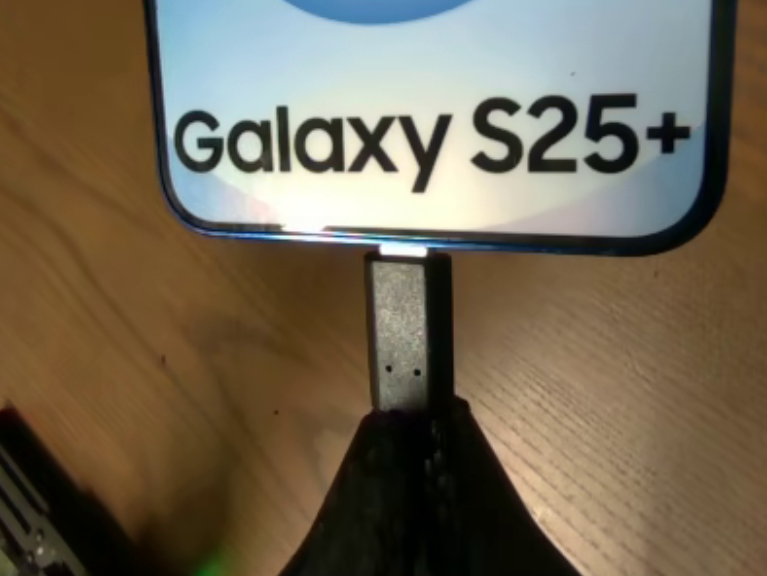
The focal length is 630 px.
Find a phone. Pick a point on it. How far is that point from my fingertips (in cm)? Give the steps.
Where the fingertips would meet: pixel (397, 464), depth ≈ 9.5 cm
Phone: pixel (440, 49), depth ≈ 6.8 cm
Forward = object depth − fingertip depth = 6.8 − 9.5 = -2.7 cm
Right of the fingertips ≈ 0.5 cm
Down from the fingertips ≈ -5.5 cm
Distance = √(forward² + right² + down²) = √((-2.7)² + 0.5² + (-5.5)²) = 6.1 cm
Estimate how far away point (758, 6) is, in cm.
25.3
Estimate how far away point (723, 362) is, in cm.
25.6
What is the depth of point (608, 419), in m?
0.277
